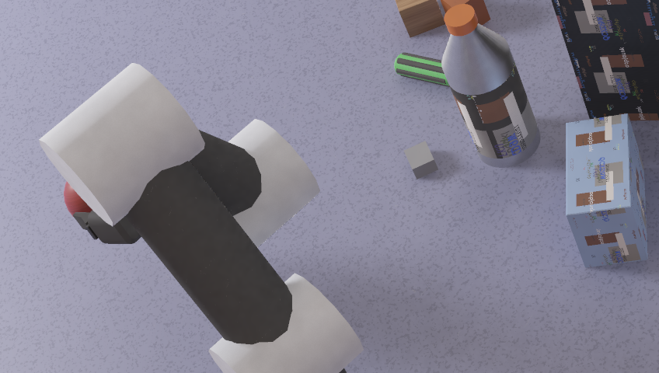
For this image, determine the depth of the block at [420, 160].
(a) 1.62 m
(b) 2.76 m
(c) 0.56 m
(d) 0.95 m
Answer: (a) 1.62 m
Depth-wise, which is further back, the box at [605, 191] or the spot at [47, 165]?
(a) the box at [605, 191]
(b) the spot at [47, 165]
Answer: (b) the spot at [47, 165]
What is the depth value of the spot at [636, 5]?
(a) 1.45 m
(b) 0.85 m
Answer: (a) 1.45 m
Estimate the distance from the camera to the bottle at [488, 91].
(a) 1.51 m
(b) 2.20 m
(c) 3.20 m
Answer: (a) 1.51 m
Which is the more faraway one, the screwdriver at [420, 68] or the spot at [105, 203]?
(a) the spot at [105, 203]
(b) the screwdriver at [420, 68]
Answer: (b) the screwdriver at [420, 68]
From the camera's point of view, which is nearer: the spot at [519, 91] or the spot at [247, 350]?
(a) the spot at [519, 91]
(b) the spot at [247, 350]
Answer: (b) the spot at [247, 350]
distance camera the spot at [267, 207]
(a) 0.82 m
(b) 1.36 m
Answer: (b) 1.36 m
How far does the spot at [278, 307] lie from the point of view of this shot?
(a) 2.56 m
(b) 1.28 m
Answer: (b) 1.28 m
